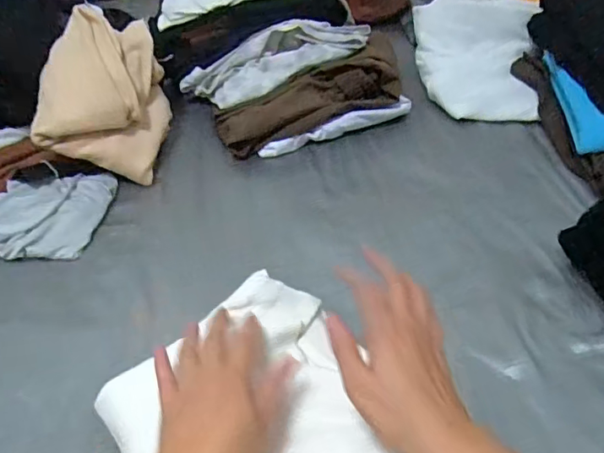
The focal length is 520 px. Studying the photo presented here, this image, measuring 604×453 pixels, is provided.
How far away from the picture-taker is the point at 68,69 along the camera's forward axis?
0.702 metres

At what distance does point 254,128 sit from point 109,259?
27.6 centimetres

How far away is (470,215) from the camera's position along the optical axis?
2.130 feet

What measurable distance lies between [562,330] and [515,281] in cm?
7.0

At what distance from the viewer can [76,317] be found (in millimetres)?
570

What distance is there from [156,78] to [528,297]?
1.898 ft

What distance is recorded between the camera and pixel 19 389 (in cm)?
51.7

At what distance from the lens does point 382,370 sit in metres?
0.347

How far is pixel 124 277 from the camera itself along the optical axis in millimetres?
609

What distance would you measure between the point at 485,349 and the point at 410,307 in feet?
0.575

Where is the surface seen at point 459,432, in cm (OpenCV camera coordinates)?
(9.8, 12.8, 32.3)

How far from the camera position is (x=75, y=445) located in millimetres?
467

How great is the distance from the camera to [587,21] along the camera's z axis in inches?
32.14

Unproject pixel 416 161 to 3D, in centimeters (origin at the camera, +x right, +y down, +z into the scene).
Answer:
(16.0, -9.1, 72.9)

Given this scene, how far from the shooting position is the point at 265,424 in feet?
1.264

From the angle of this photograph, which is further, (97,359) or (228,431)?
(97,359)

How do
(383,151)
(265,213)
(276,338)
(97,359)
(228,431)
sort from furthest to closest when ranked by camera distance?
(383,151)
(265,213)
(97,359)
(276,338)
(228,431)

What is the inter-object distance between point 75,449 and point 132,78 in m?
0.473

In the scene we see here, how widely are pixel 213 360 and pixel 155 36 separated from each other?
24.84 inches

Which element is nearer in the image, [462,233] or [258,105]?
[462,233]

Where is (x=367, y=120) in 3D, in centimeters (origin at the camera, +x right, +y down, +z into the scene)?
(9.6, -15.7, 76.6)

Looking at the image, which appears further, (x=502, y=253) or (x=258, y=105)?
(x=258, y=105)

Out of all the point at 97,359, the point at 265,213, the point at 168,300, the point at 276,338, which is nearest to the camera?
the point at 276,338
